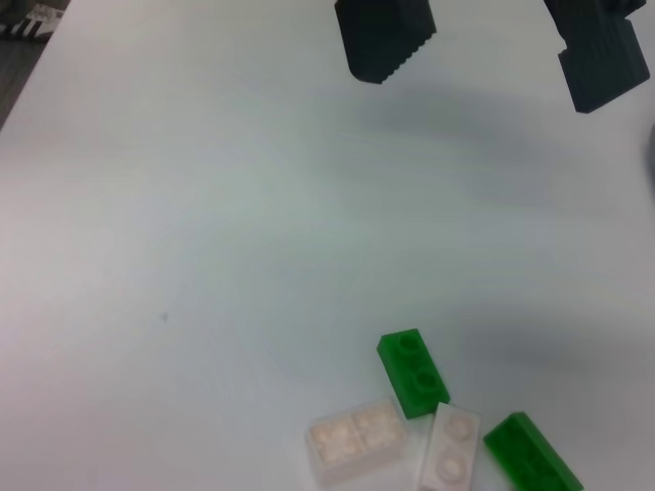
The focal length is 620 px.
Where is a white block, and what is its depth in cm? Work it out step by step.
Position in the image: (355, 440)
Opposite edges: (309, 456), (404, 424)
Size in the image = √((404 - 309)² + (456 - 424)²) = 100 px
True size ≈ 3.6 cm
Depth = focal length × true size / size in the image = 620 × 3.6 / 100 = 22.3 cm
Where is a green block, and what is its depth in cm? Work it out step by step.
Position in the image: (417, 383)
Opposite edges: (395, 333), (430, 412)
Size in the image = √((430 - 395)² + (412 - 333)²) = 86 px
True size ≈ 3.2 cm
Depth = focal length × true size / size in the image = 620 × 3.2 / 86 = 23.1 cm
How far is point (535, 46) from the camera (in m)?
0.399
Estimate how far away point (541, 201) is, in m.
0.307
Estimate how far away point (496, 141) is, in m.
0.333
